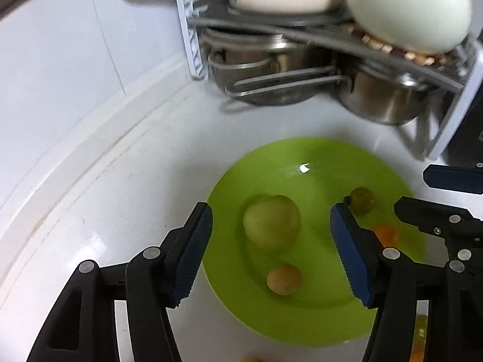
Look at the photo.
Q: Estimate the green tomato at pixel (272, 219)'s real width, not how big it looks in the image.
A: approx. 4.7 centimeters
Q: What's the depth of the green tomato at pixel (272, 219) in this frame?
A: approx. 18.4 centimeters
Q: What is the direct line distance between the green tomato at pixel (272, 219) and the green plate at pixel (316, 172)?
A: approx. 10.0 centimeters
